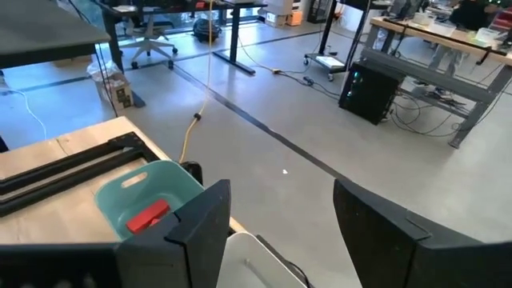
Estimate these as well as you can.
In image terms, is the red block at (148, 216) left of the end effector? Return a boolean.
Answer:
True
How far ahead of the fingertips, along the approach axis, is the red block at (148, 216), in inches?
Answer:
11.7 in
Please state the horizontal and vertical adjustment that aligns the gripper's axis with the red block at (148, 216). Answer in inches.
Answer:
Left: 8.5 in; down: 9.1 in
